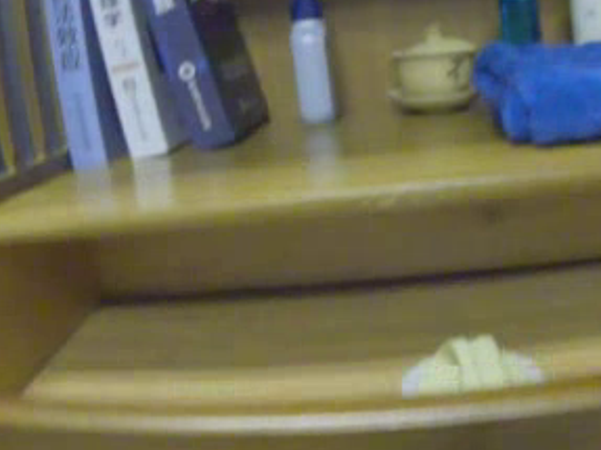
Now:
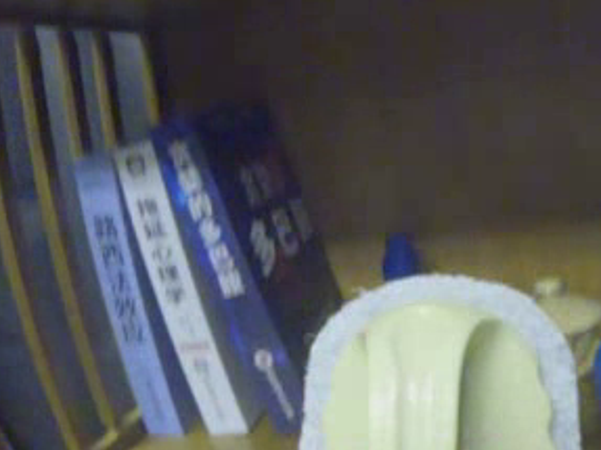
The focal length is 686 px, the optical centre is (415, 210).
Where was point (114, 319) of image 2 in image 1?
[55, 49]
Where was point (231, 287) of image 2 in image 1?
[164, 5]
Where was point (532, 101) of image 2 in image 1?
out of view
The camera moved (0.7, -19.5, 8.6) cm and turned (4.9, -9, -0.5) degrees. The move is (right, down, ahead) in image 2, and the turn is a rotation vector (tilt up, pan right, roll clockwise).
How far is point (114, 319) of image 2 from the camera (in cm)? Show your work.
Same point in image 1: (55, 49)
Lens distortion: too large to triangulate
Depth by eye: about 45.9 cm
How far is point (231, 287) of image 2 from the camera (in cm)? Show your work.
Same point in image 1: (164, 5)
Lens distortion: too large to triangulate
Depth by eye: about 44.3 cm
